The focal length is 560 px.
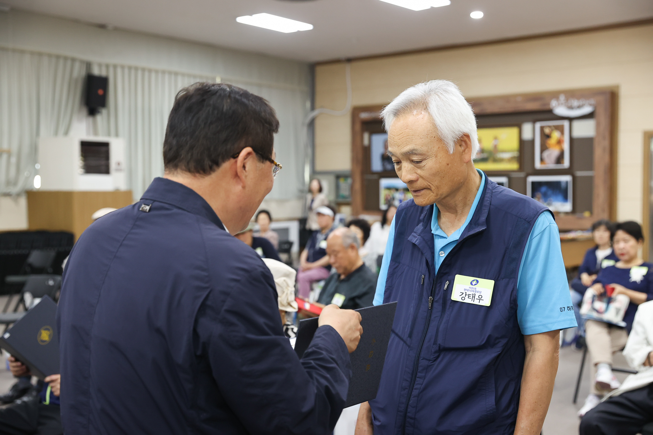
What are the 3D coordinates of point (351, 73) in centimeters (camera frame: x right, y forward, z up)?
(50, 1105, 282)

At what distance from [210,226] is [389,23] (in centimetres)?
810

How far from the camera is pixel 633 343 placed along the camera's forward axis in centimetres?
304

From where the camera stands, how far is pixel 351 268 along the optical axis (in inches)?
165

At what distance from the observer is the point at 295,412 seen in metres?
0.91

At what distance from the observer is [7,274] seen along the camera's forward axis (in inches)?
291

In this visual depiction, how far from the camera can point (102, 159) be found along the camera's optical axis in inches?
319

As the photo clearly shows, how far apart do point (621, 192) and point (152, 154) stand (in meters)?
7.42

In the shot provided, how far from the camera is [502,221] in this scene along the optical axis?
143cm

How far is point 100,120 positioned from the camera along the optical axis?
8789 millimetres

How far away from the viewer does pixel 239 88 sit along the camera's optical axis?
3.63 ft

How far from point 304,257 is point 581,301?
11.4 ft

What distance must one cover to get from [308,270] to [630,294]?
3729 millimetres

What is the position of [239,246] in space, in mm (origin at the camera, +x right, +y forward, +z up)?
(-145, 943, -48)

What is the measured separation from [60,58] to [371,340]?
8.51m

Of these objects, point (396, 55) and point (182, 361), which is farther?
point (396, 55)

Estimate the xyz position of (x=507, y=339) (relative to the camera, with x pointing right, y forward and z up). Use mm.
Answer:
(437, 1363, -294)

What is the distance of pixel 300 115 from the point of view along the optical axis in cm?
1156

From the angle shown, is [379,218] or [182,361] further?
[379,218]

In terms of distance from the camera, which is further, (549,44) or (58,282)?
(549,44)

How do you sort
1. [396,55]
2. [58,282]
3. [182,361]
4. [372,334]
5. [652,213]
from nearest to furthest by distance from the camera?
1. [182,361]
2. [372,334]
3. [58,282]
4. [652,213]
5. [396,55]

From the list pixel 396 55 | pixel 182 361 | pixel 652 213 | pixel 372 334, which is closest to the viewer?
pixel 182 361

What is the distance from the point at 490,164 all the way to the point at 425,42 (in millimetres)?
2356
